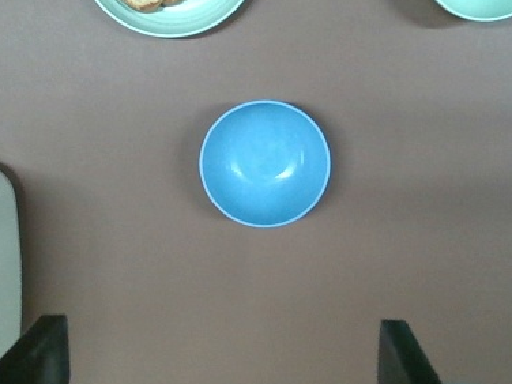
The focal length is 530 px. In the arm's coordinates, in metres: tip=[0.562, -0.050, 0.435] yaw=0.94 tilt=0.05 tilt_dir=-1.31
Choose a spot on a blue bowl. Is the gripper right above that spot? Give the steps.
Blue bowl: at (263, 160)
Going straight down, the gripper lands at: (260, 155)
Error right in the picture ~ 0.003 m
Error up in the picture ~ -0.005 m
Picture right, in the arm's axes = (cos(yaw), sin(yaw)) = (cos(0.94), sin(0.94)) = (0.590, 0.808)
Picture up, in the arm's axes = (-sin(yaw), cos(yaw)) = (-0.808, 0.590)
Move = error right * picture right + error up * picture up = 0.003 * (0.590, 0.808) + (-0.005) * (-0.808, 0.590) = (0.006, -0.001) m
New position = tip + move = (0.562, -0.050) + (0.006, -0.001) = (0.568, -0.051) m
Length of the move = sqrt(0.006**2 + (-0.001)**2) = 0.006 m
Lined up (within 0.02 m)? 0.006 < 0.02, so yes
